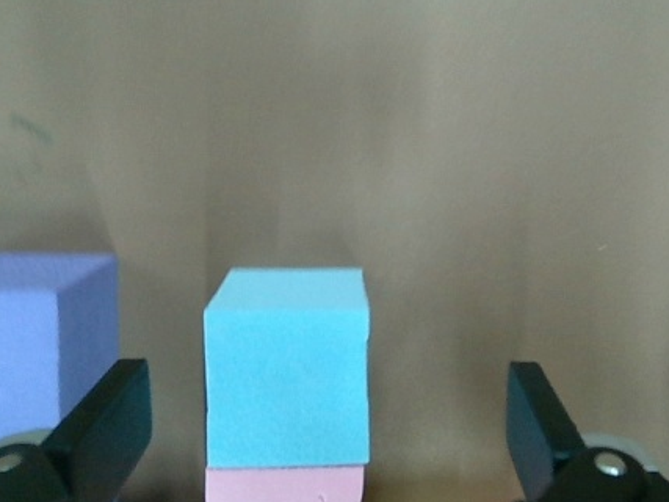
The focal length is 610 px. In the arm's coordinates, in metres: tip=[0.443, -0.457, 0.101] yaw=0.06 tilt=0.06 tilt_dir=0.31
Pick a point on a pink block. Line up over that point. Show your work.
Pink block: at (248, 501)
Spot straight below the gripper: (329, 333)
Error right in the picture ≈ -0.031 m
Error up in the picture ≈ -0.062 m
Picture right, in the arm's axes = (cos(yaw), sin(yaw)) = (cos(0.06), sin(0.06)) = (0.998, 0.060)
Picture up, in the arm's axes = (-sin(yaw), cos(yaw)) = (-0.060, 0.998)
Move = error right × picture right + error up × picture up = -0.031 × (0.998, 0.060) + (-0.062) × (-0.060, 0.998) = (-0.027, -0.064) m
Target = tip + move = (0.443, -0.457) + (-0.027, -0.064) = (0.416, -0.521) m
Distance to move = √((-0.027)² + (-0.064)²) = 0.069 m
Already lined up (within 0.02 m)? 0.069 ≥ 0.02, so no
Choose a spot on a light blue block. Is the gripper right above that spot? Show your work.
Light blue block: at (287, 331)
Spot straight below the gripper: (329, 333)
Error right in the picture ≈ -0.015 m
Error up in the picture ≈ 0.001 m
Picture right, in the arm's axes = (cos(yaw), sin(yaw)) = (cos(0.06), sin(0.06)) = (0.998, 0.060)
Picture up, in the arm's axes = (-sin(yaw), cos(yaw)) = (-0.060, 0.998)
Move = error right × picture right + error up × picture up = -0.015 × (0.998, 0.060) + 0.001 × (-0.060, 0.998) = (-0.015, 0.000) m
Target = tip + move = (0.443, -0.457) + (-0.015, 0.000) = (0.428, -0.457) m
Distance to move = √((-0.015)² + 0.000²) = 0.015 m
Lined up (within 0.02 m)? 0.015 < 0.02, so yes
